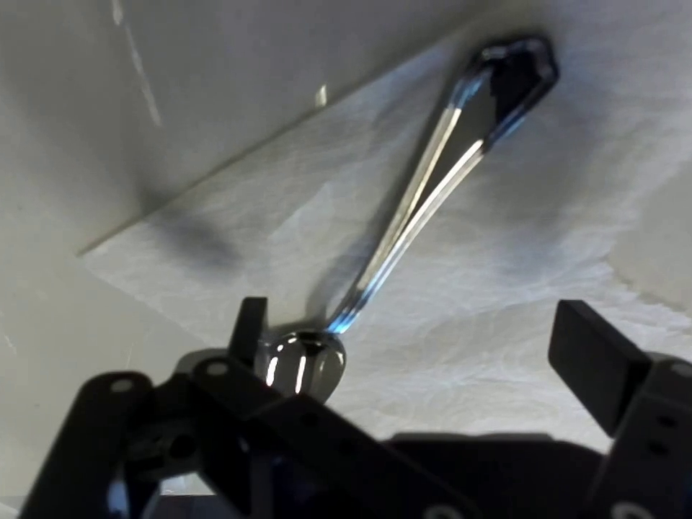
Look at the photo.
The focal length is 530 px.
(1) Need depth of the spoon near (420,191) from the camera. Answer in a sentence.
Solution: The spoon near (420,191) lies at roughly 0.137 m from the camera.
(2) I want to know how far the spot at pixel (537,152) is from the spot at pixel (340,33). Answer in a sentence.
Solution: The estimated distance from the spot at pixel (340,33) to the spot at pixel (537,152) is 0.056 m.
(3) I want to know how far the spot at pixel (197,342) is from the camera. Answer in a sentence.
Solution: The distance from the camera to the spot at pixel (197,342) comes out to 0.196 m.
